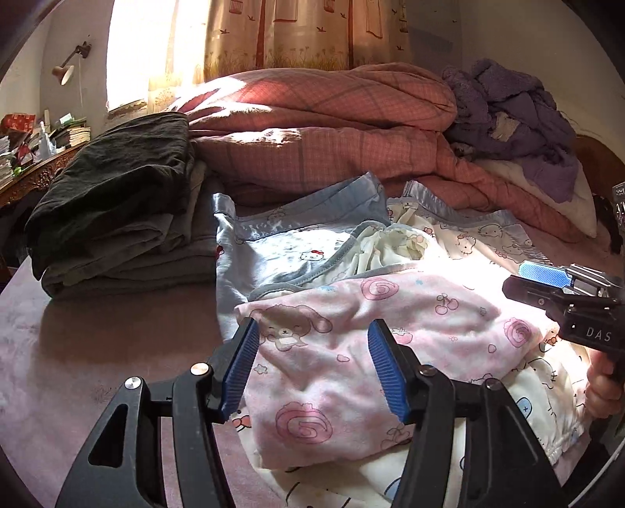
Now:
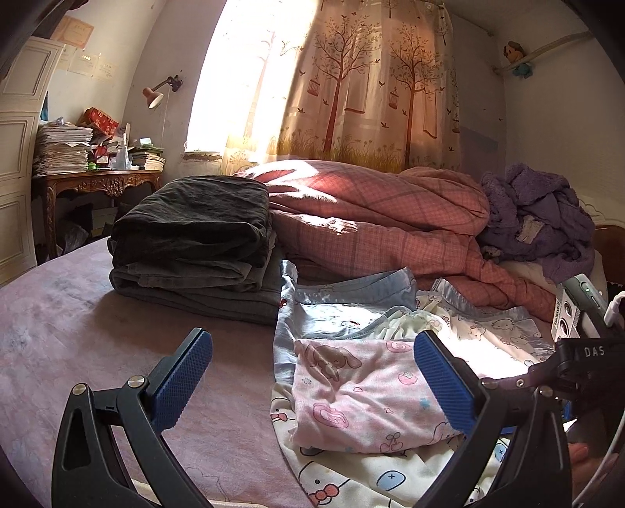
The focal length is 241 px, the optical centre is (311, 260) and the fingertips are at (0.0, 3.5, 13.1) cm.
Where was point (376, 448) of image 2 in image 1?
[376, 448]
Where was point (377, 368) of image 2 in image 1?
[356, 328]
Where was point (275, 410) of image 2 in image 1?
[237, 413]
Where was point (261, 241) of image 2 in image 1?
[178, 180]
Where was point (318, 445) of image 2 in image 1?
[297, 462]
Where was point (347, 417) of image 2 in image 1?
[329, 416]
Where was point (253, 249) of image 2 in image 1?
[167, 195]
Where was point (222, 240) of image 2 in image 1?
[126, 198]
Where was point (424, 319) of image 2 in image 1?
[402, 233]
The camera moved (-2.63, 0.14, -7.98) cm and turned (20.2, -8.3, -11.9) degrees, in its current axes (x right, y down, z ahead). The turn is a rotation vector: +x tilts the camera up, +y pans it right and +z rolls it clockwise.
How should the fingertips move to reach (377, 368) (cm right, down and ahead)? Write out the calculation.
In image 1: (356, 328)
Lens distortion: too large to triangulate
Depth by eye ≈ 21.0 cm
Right of the camera ≈ 6.4 cm
Down from the camera ≈ 10.4 cm
Offset = (right, down, depth) - fingertips = (6.4, 10.4, 21.0) - (0.0, 3.5, 13.1) = (6.4, 6.9, 7.9) cm
Between the fingers? no
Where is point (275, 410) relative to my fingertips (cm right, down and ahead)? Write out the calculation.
In image 1: (237, 413)
Lens distortion: noticeable, but triangulation still works here
Without the rotation = (237, 413) rotated by (-20.2, 8.3, 11.9) degrees = (206, 535)
Parallax in y = 535 - 410 = 125 px
Pixels from centre = 535 - 260 = 275 px
Depth = (focal length * move down - pixels from centre * move ahead) / parallax = (241 * 0.14 - 275 * (-7.98)) / 125 = (33.74 - (-2194.5)) / 125 = 2228.24 / 125 = 17.8 cm
Right of the camera ≈ -3.1 cm
Down from the camera ≈ 13.0 cm
Offset = (right, down, depth) - fingertips = (-3.1, 13.0, 17.8) - (0.0, 3.5, 13.1) = (-3.1, 9.5, 4.7) cm
Between the fingers? no
